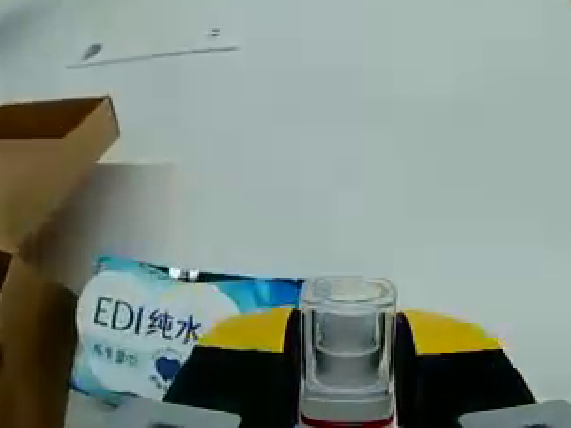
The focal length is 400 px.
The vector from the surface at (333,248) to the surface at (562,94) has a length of 10.9 inches.
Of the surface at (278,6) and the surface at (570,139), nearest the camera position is the surface at (570,139).
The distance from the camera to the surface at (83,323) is 8.7 inches.
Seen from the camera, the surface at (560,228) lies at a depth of 10.0 inches.
